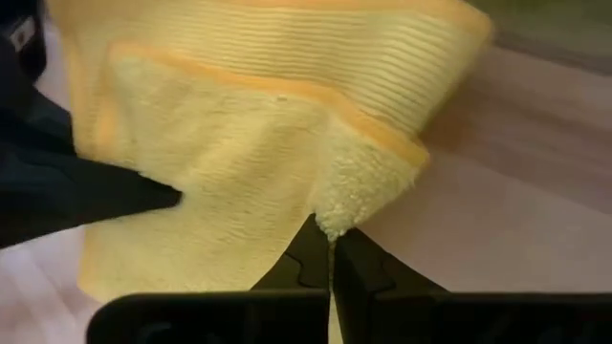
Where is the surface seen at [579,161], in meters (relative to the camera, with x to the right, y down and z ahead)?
(0.104, -0.005, 0.116)

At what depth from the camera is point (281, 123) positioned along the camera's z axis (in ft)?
0.40

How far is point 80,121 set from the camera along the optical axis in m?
0.14

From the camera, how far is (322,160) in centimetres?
11.2

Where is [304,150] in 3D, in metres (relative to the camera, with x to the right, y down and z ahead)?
(0.000, -0.009, 0.121)

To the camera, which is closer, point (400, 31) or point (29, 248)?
point (400, 31)

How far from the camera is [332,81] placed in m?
0.12

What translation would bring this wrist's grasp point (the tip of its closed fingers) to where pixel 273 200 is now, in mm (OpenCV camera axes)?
(-24, -7, 22)

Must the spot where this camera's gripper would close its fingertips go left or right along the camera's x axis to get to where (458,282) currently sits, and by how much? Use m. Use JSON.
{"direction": "right", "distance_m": 0.056}

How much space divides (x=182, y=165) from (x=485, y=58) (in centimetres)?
14.3

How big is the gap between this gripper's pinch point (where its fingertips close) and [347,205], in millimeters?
11

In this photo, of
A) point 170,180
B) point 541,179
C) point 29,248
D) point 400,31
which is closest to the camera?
point 400,31

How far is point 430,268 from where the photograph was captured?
5.46 inches

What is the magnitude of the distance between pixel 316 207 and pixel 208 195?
0.06 metres

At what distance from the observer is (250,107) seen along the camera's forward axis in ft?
0.41

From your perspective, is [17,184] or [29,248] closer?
[17,184]

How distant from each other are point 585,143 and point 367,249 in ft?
0.34

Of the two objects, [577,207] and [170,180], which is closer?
[577,207]

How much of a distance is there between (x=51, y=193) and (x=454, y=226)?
162 mm

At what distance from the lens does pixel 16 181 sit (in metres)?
0.11

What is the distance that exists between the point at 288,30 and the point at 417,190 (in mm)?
90

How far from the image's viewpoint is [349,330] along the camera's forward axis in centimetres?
7.9

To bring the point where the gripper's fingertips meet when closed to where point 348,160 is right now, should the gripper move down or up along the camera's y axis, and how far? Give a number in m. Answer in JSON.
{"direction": "up", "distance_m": 0.023}

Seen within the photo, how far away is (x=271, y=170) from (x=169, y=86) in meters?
0.06

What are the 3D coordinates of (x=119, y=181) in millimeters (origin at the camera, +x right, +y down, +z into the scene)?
(-79, 3, 132)

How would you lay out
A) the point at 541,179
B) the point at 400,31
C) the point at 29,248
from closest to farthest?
1. the point at 400,31
2. the point at 541,179
3. the point at 29,248

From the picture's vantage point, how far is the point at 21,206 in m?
0.11
